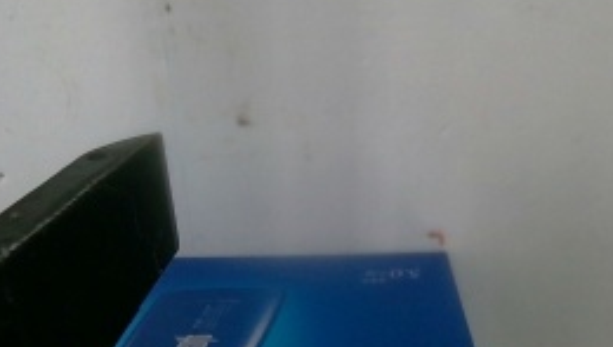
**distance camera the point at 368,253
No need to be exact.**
~32 cm

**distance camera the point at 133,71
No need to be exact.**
~31 cm

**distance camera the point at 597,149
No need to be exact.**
~28 cm

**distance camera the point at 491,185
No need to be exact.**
~30 cm

